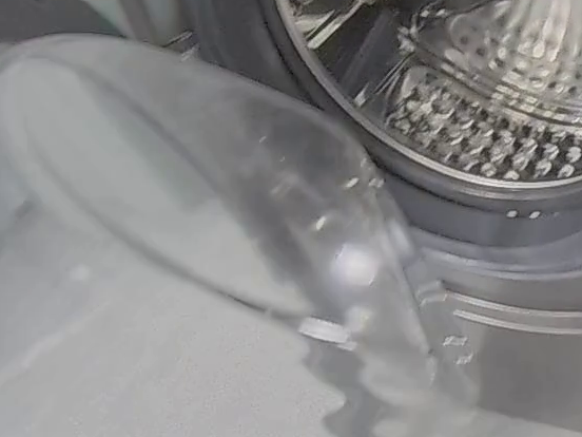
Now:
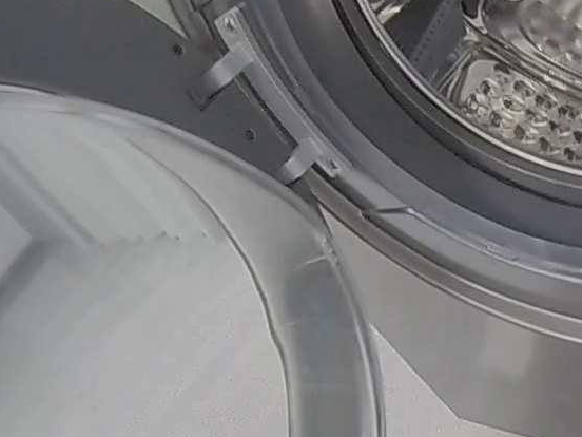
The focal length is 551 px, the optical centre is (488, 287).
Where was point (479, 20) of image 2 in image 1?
[414, 31]
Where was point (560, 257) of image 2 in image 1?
[452, 250]
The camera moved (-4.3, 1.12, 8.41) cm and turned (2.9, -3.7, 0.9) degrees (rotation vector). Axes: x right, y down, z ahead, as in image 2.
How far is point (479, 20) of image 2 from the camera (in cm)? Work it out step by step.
In image 1: (414, 31)
Lens distortion: too large to triangulate
Estimated depth ≈ 52.4 cm
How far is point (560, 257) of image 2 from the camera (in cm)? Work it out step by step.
In image 1: (452, 250)
Lens distortion: small
Corrected for the turn = (452, 250) rotated by (-2.9, 3.7, -0.9) degrees = (487, 278)
Shift in x = 487 - 560 = -73 px
Pixels from centre = 487 - 488 = -1 px
Depth = (focal length × move right - pixels from centre × move ahead) / shift = (551 × (-4.3) - (-1) × 8.41) / (-73) = (-2369.3 - (-8.41)) / (-73) = -2360.89 / (-73) = 32.3 cm
